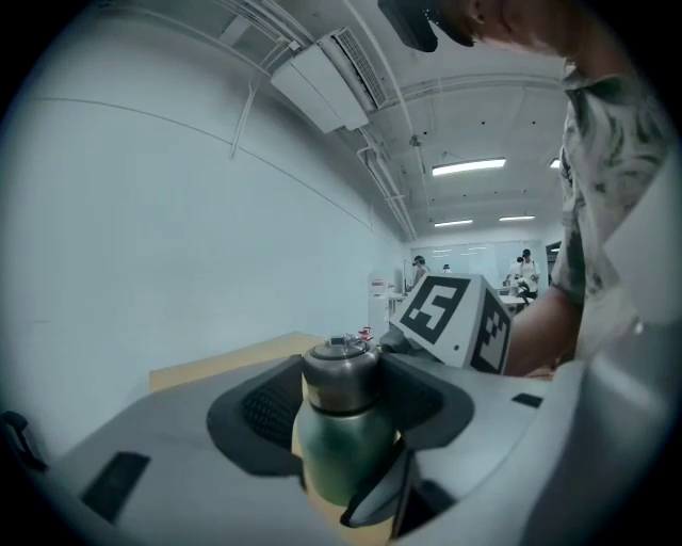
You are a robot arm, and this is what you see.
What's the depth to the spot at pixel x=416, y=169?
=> Depth: 3.40 m.
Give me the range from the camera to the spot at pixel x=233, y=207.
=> About 0.95 m.
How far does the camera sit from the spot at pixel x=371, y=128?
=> The depth is 1.78 m.
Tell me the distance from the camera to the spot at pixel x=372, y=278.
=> About 2.93 m from the camera.
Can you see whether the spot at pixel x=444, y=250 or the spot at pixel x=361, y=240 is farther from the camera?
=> The spot at pixel x=444, y=250 is farther.
